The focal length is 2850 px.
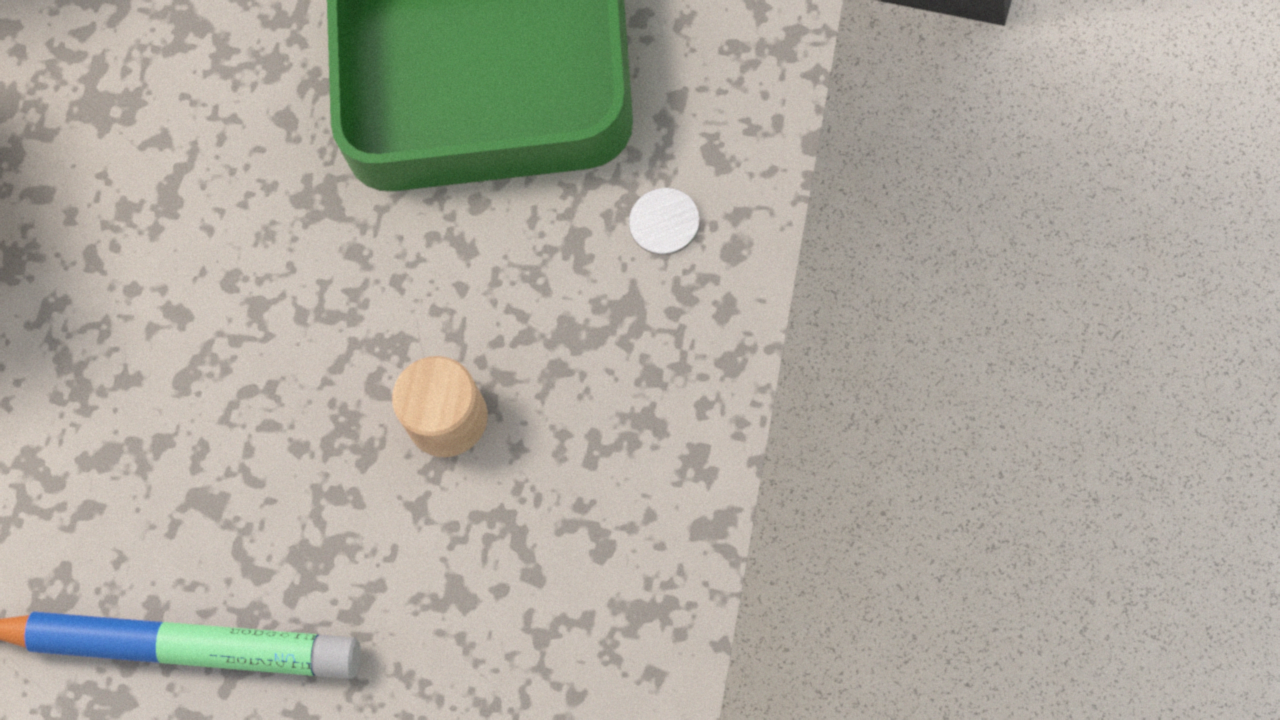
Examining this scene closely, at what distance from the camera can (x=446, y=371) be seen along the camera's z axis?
940 millimetres

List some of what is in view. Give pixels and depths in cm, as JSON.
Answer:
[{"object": "cylinder", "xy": [440, 406], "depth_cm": 93.6}]

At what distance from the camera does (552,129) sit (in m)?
0.989

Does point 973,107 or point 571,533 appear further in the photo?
point 973,107

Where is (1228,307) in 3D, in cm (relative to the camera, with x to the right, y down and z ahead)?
(36.0, -3.2, 173.9)

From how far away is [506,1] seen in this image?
3.310 feet

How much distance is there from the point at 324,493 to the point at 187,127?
149mm

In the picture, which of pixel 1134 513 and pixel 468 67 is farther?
pixel 1134 513

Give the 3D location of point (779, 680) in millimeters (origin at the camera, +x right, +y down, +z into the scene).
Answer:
(83, 191, 1695)

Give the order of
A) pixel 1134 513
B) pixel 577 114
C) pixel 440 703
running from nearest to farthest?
pixel 440 703 < pixel 577 114 < pixel 1134 513

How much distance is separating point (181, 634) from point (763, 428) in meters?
0.203

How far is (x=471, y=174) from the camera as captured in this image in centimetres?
98.3

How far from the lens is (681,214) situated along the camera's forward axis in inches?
38.32

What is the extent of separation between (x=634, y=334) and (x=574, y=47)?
0.110 meters

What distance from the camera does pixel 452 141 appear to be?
0.993 m

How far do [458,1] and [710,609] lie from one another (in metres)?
0.242

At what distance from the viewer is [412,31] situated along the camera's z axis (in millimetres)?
1010

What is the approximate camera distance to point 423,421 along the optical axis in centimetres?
93.5
